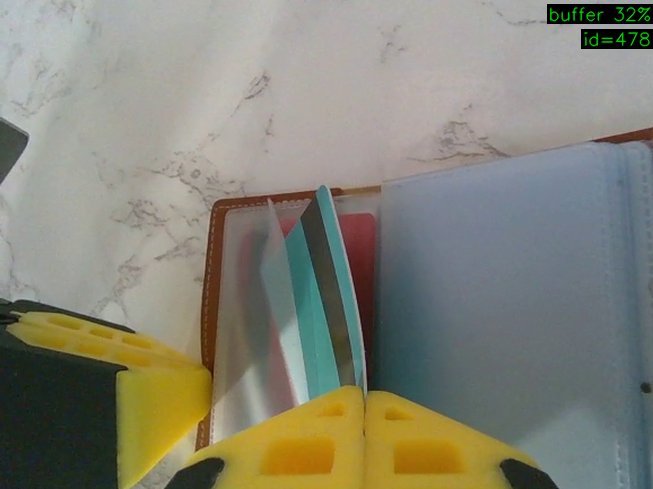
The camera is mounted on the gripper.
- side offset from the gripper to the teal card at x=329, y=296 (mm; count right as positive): -8
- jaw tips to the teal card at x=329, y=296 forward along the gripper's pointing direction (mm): 21
